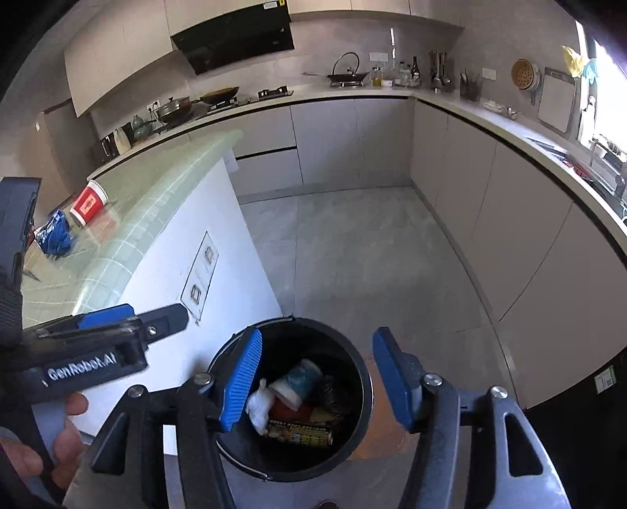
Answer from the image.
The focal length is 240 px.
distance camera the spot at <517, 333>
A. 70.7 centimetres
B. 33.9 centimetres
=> A. 70.7 centimetres
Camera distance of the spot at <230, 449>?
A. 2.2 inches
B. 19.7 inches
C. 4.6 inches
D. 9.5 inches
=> D. 9.5 inches
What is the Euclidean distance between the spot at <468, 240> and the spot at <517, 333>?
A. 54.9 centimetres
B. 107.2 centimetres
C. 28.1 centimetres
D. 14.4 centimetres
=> A. 54.9 centimetres
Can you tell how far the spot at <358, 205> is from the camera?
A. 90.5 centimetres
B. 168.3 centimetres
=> B. 168.3 centimetres
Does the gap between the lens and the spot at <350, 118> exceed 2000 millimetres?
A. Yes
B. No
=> B. No
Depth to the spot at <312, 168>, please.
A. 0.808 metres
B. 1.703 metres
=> B. 1.703 metres
